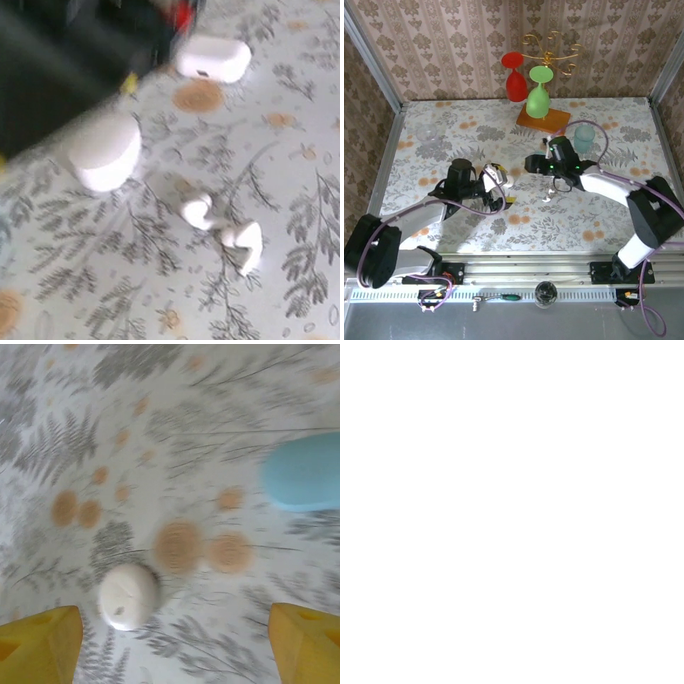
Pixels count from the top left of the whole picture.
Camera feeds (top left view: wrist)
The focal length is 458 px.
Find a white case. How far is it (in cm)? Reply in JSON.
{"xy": [103, 153], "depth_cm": 29.3}
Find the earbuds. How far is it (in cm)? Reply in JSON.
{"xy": [196, 212], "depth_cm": 27.4}
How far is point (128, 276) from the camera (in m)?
0.26
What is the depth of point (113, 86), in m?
0.12
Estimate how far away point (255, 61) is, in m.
0.39
